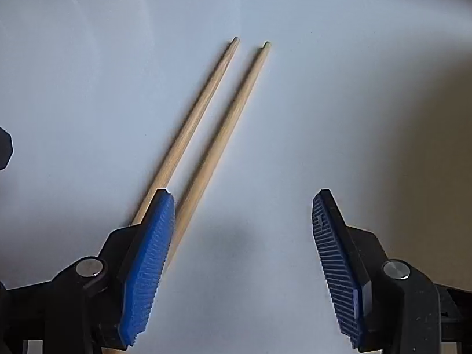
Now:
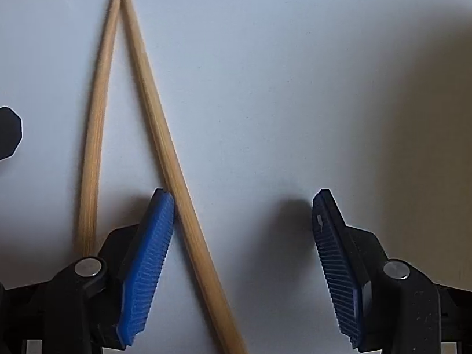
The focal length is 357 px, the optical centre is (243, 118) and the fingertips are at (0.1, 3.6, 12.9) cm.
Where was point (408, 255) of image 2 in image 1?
[408, 257]
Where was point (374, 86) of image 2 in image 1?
[381, 122]
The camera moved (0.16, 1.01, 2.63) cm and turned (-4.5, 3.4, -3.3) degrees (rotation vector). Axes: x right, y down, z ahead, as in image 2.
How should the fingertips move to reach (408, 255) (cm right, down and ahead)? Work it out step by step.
Same point in image 1: (408, 257)
Lens distortion: too large to triangulate
Depth by eye ≈ 11.6 cm
Right of the camera ≈ 6.2 cm
Down from the camera ≈ 5.2 cm
From the fingertips = (right, down, depth) - fingertips = (6.2, 5.2, 11.6) - (0.1, 3.6, 12.9) = (6.1, 1.6, -1.3) cm
Would the fingertips close on that exact spot? no
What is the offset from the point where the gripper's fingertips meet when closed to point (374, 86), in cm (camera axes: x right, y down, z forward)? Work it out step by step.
Same point in image 1: (381, 122)
Lens distortion: too large to triangulate
Depth by eye ≈ 16.2 cm
Right of the camera ≈ 6.3 cm
Down from the camera ≈ -1.5 cm
From the fingertips = (right, down, depth) - fingertips = (6.3, -1.5, 16.2) - (0.1, 3.6, 12.9) = (6.2, -5.1, 3.3) cm
Would the fingertips close on that exact spot? no
